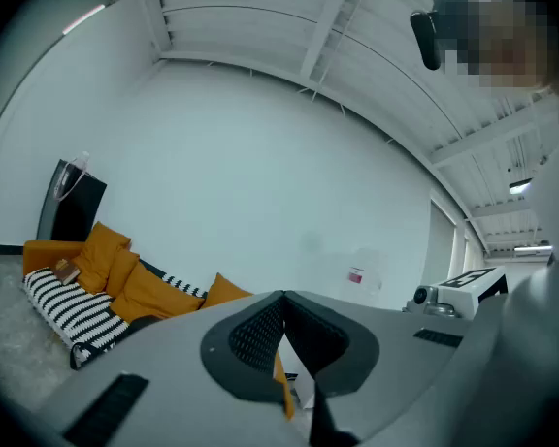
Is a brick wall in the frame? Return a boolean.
false

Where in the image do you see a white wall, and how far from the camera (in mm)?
(261, 168), 1078 millimeters

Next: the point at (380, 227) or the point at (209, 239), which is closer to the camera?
The point at (209, 239) sits closer.

